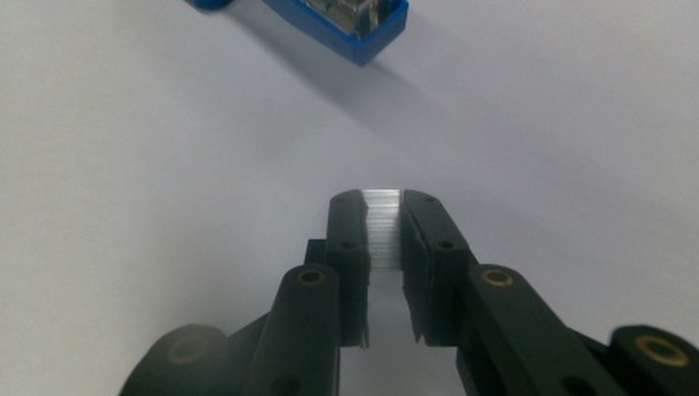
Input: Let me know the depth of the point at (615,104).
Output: It's 5.3 in away.
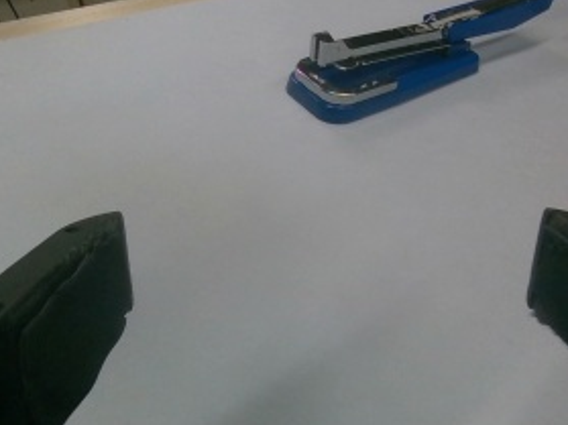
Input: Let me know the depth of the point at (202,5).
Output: It's 15.0 in away.
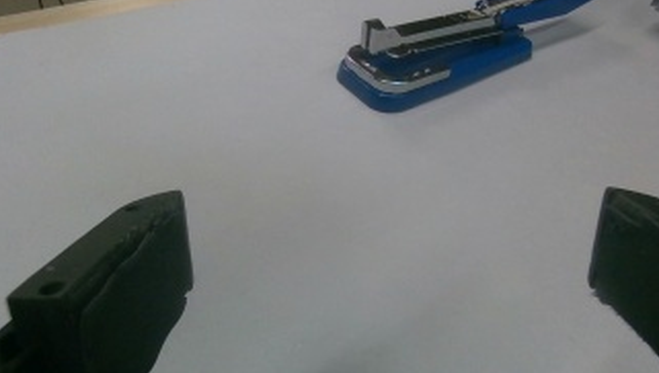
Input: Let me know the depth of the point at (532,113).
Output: It's 10.0 in away.
